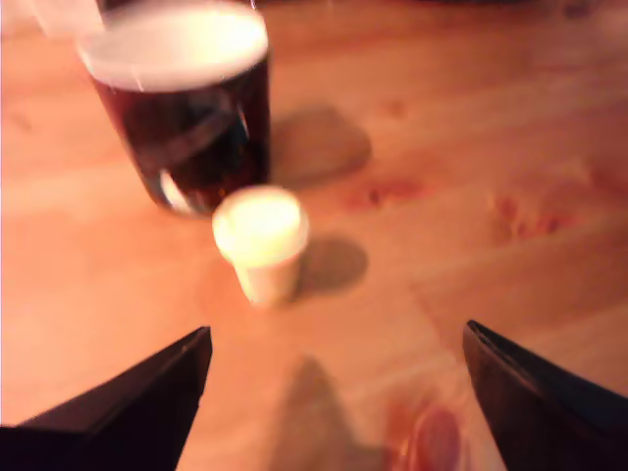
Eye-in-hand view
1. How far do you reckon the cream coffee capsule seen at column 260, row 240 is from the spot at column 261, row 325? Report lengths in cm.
4.4 centimetres
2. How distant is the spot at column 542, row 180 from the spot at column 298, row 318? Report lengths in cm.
16.3 centimetres
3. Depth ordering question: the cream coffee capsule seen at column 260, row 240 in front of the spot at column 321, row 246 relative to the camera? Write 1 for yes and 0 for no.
1
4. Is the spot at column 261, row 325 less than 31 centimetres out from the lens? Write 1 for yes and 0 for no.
1
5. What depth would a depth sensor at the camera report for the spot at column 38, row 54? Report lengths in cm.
38.3 centimetres
